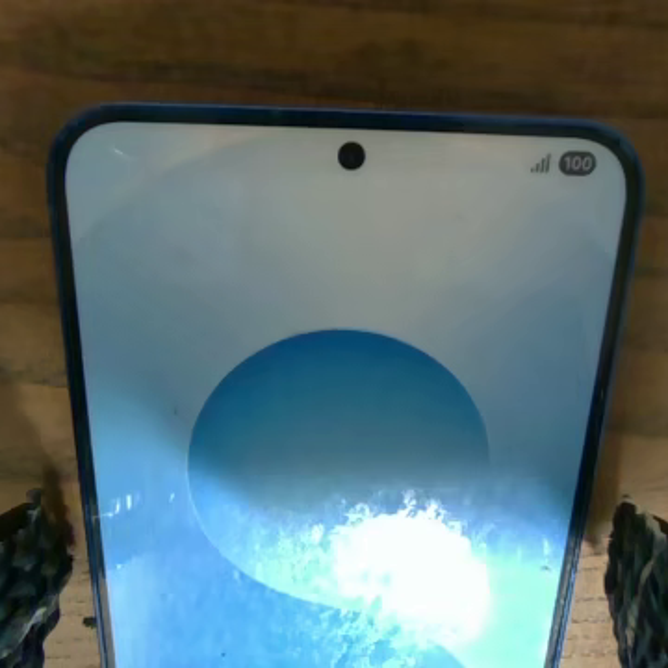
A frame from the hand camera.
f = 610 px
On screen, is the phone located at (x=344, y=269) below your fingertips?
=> no
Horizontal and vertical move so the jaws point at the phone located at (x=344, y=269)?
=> 0.0 inches right, 1.8 inches up
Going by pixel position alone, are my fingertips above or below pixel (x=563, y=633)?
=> above
